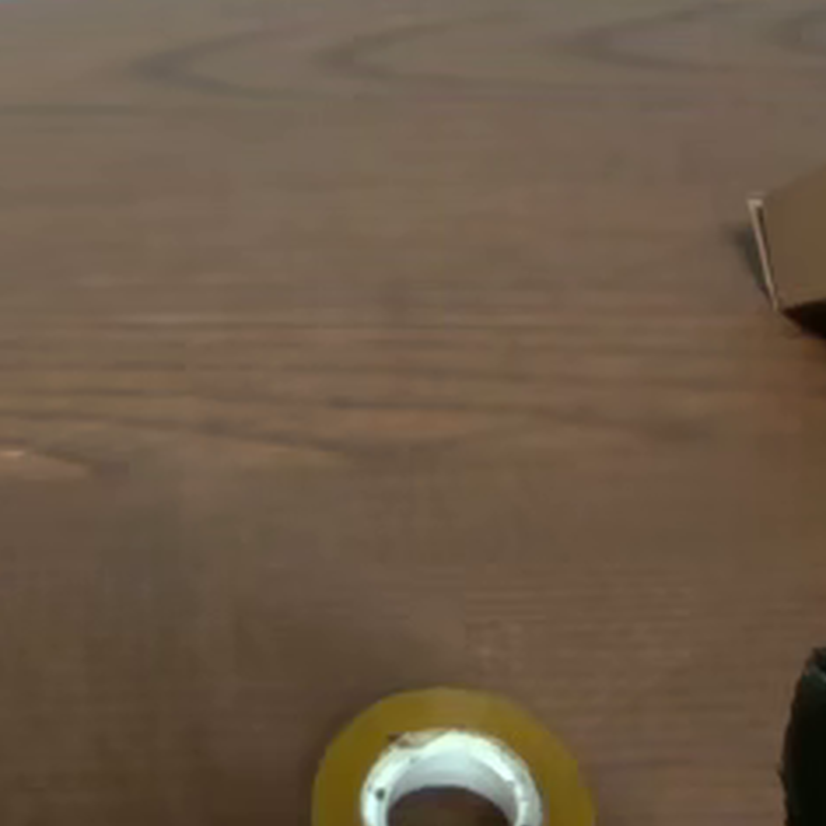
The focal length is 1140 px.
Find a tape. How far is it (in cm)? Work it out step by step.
Position in the image: (439, 736)
Endpoints: (313, 808), (593, 808)
Span in the image = 593 - 313 = 280 px
True span ≈ 5.6 cm
Depth = focal length * true span / span in the image = 1140 * 5.6 / 280 = 22.8 cm
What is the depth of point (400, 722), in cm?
24.1
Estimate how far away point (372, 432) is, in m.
0.337
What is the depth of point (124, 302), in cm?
39.3
